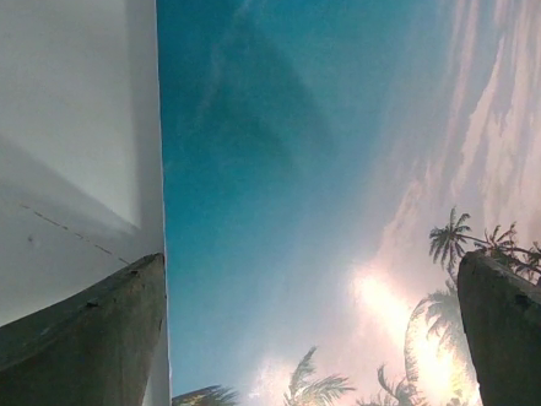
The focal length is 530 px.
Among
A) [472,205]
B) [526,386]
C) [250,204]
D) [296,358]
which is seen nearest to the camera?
[526,386]

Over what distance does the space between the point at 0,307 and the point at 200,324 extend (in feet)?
0.18

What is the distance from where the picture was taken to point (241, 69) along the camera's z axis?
0.15 meters

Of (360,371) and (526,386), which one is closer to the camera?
(526,386)

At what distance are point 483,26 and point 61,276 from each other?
163mm

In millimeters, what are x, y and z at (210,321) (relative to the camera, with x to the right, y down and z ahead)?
(-18, 37, 166)

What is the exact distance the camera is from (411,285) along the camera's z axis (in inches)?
7.84

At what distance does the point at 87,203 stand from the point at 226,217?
0.04m

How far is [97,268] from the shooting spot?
14.9 cm

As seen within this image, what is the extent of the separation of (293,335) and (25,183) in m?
0.10

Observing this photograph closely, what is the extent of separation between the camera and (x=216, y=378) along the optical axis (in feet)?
0.56

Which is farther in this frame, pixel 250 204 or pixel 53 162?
pixel 250 204

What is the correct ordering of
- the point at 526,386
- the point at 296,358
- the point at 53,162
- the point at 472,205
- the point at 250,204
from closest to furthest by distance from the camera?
the point at 526,386 < the point at 53,162 < the point at 250,204 < the point at 296,358 < the point at 472,205

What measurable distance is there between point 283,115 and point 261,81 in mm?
12

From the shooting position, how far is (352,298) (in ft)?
0.62

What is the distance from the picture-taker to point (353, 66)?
16.7 cm

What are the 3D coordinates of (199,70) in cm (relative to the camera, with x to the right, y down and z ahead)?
(-1.9, -3.7, 14.8)

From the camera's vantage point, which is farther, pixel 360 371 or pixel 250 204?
pixel 360 371

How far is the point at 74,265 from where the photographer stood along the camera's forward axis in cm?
14.6

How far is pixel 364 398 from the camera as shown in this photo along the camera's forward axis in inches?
7.96

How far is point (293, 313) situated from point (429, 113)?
0.279 ft

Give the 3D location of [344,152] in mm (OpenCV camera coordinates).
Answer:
(25, -17, 173)

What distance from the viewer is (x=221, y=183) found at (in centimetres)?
15.8
